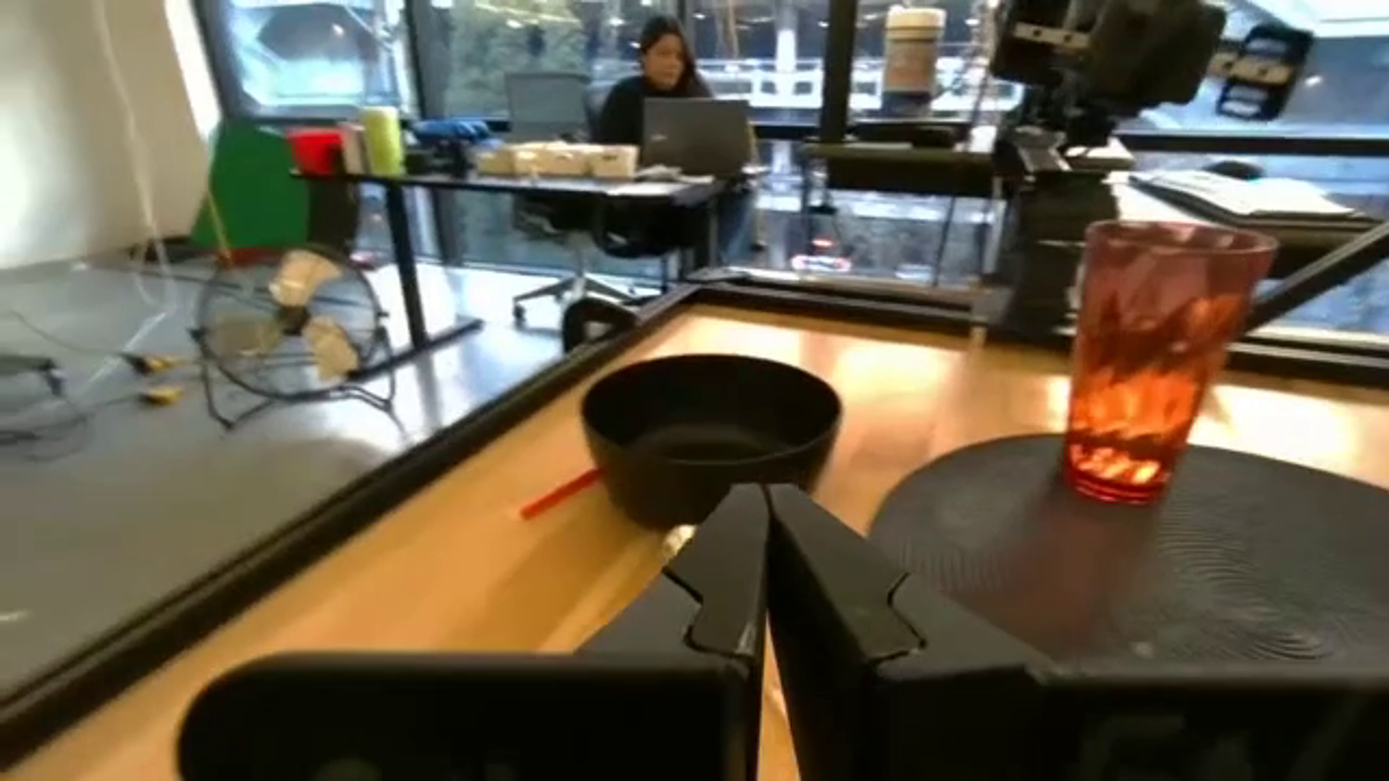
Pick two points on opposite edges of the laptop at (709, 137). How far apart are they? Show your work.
Real size ≈ 35.5 cm
Opposite edges: (643, 137), (749, 137)
Size in the image = 749 - 643 = 106 px
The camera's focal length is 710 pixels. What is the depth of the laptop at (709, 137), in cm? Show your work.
Distance from the camera = focal length · real size / size in the image = 710 · 35.5 / 106 = 237.8 cm
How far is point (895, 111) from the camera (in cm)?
135.9
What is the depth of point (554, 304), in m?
3.68
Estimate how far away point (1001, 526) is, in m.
0.41
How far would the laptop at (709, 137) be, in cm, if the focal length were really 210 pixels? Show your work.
Distance from the camera = focal length · real size / size in the image = 210 · 35.5 / 106 = 70.3 cm
